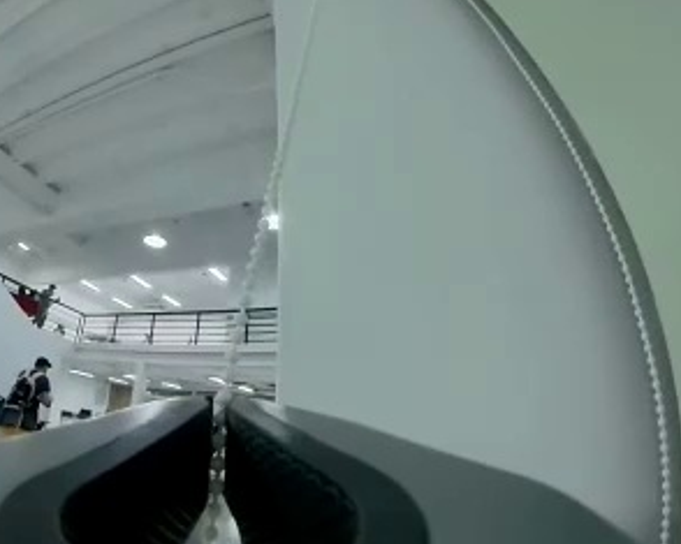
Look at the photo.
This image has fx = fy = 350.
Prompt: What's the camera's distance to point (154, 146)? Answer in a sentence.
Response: From the viewpoint of this photo, point (154, 146) is 1.60 m away.

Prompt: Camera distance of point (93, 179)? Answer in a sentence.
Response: The distance between the lens and point (93, 179) is 1.76 m.

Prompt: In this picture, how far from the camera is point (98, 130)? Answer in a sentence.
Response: The distance between the camera and point (98, 130) comes out to 1.41 m.

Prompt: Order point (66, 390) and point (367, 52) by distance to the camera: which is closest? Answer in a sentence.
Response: Point (66, 390) and point (367, 52) differ in depth, and the closer of them is point (367, 52).

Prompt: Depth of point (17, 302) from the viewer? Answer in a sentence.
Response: By my estimate, point (17, 302) is 3.49 m from the camera.

